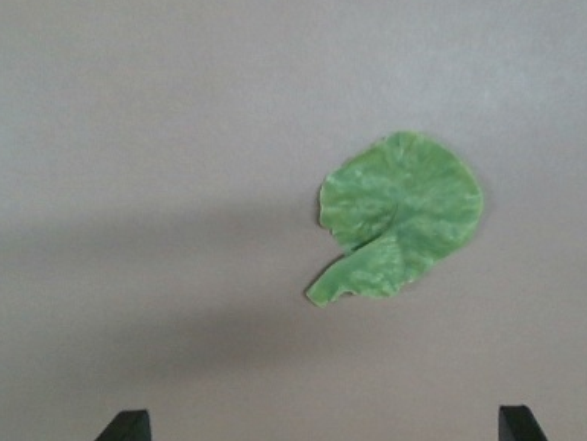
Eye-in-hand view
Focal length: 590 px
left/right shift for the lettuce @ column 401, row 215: right: 3.9 centimetres
